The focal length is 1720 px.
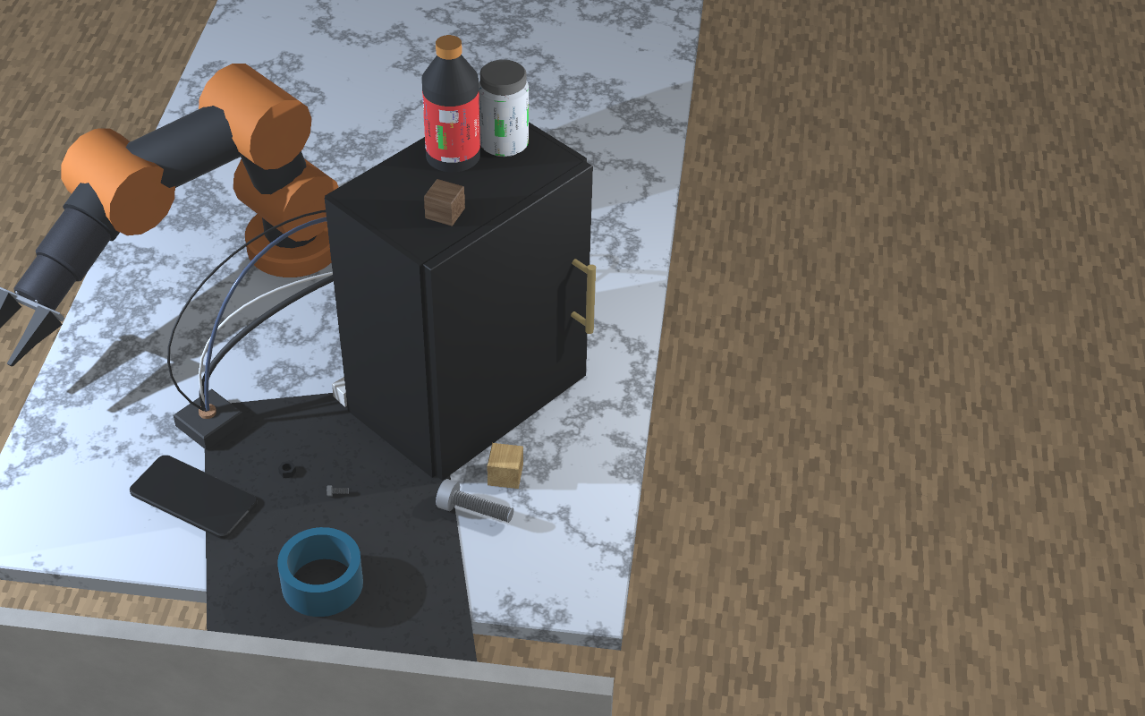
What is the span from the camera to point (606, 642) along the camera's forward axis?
206.4 centimetres

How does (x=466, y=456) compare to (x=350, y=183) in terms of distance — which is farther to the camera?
(x=466, y=456)

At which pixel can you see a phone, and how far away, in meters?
(193, 496), 2.182 meters

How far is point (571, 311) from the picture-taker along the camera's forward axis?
2.23 meters

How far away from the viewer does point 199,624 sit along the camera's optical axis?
2.92 metres

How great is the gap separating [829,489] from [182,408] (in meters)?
1.32

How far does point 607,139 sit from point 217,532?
37.35 inches

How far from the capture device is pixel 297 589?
80.08 inches

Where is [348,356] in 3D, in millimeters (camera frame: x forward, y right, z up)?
(2214, -288, 2)

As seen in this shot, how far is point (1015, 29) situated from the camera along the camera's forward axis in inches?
165.21

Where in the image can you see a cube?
(504, 465)

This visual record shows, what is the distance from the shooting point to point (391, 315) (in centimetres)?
207.0

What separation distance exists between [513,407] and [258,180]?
0.49 meters

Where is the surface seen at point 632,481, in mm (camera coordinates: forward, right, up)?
(2226, 78, -159)

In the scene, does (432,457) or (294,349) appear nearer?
(432,457)

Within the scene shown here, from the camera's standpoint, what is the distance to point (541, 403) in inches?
90.57

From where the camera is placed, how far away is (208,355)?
2.19 m

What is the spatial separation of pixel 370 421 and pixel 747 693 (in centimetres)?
92.6
